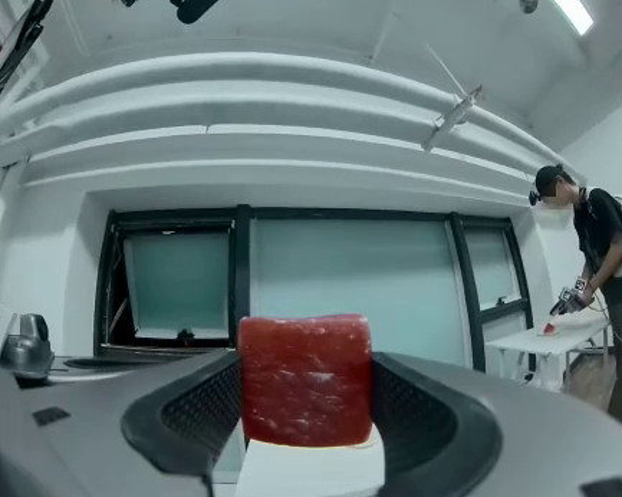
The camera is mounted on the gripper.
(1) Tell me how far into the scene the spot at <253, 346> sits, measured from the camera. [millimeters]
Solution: approx. 94 millimeters
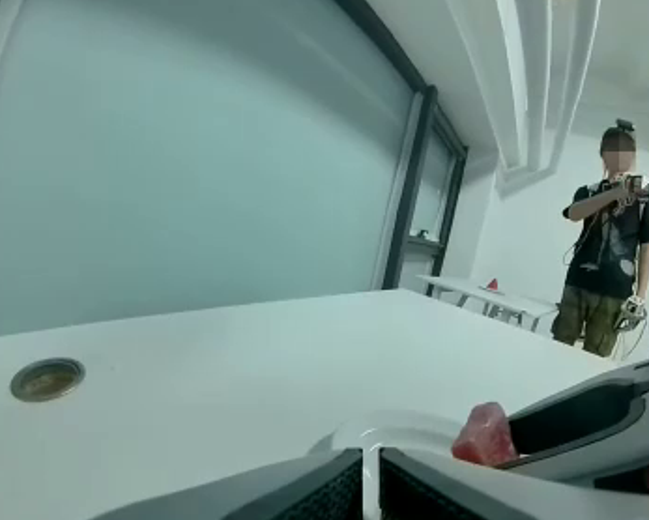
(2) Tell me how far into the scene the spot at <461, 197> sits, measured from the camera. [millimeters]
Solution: approx. 2147 millimeters
